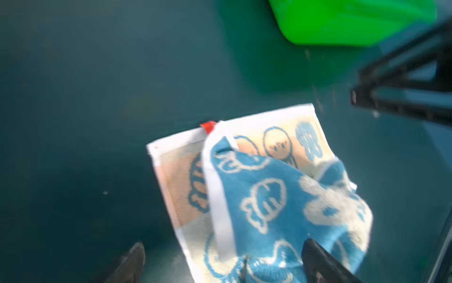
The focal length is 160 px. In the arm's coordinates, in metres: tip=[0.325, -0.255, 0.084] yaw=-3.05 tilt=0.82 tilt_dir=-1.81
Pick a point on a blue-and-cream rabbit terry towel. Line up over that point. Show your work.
Blue-and-cream rabbit terry towel: pixel (258, 189)
Where the gripper would land: (197, 228)
Offset right in the image: about 0.045 m
Offset up in the image: about 0.033 m
Image right, in the arm's axes = (cos(yaw), sin(yaw)) = (cos(-3.05), sin(-3.05)) = (-0.996, -0.091)
Image up, in the arm's axes = (-sin(yaw), cos(yaw)) = (0.091, -0.996)
Move = offset right * image right + offset up * image up = 0.045 * (-0.996, -0.091) + 0.033 * (0.091, -0.996) = (-0.042, -0.037) m
New position = tip + move = (0.325, -0.255) + (-0.042, -0.037) = (0.283, -0.292) m
Distance to move = sqrt((-0.042)^2 + (-0.037)^2) = 0.056 m
Lined up already (within 0.02 m)? 0.056 >= 0.02, so no
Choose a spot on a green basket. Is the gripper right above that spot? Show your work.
Green basket: pixel (357, 22)
Where the gripper would land: (197, 228)
Offset right in the image: about 0.232 m
Offset up in the image: about 0.281 m
Image right, in the arm's axes = (cos(yaw), sin(yaw)) = (cos(-3.05), sin(-3.05)) = (-0.996, -0.091)
Image up, in the arm's axes = (-sin(yaw), cos(yaw)) = (0.091, -0.996)
Move = offset right * image right + offset up * image up = 0.232 * (-0.996, -0.091) + 0.281 * (0.091, -0.996) = (-0.206, -0.301) m
New position = tip + move = (0.325, -0.255) + (-0.206, -0.301) = (0.119, -0.556) m
Distance to move = sqrt((-0.206)^2 + (-0.301)^2) = 0.365 m
Lined up (within 0.02 m)? 0.365 >= 0.02, so no
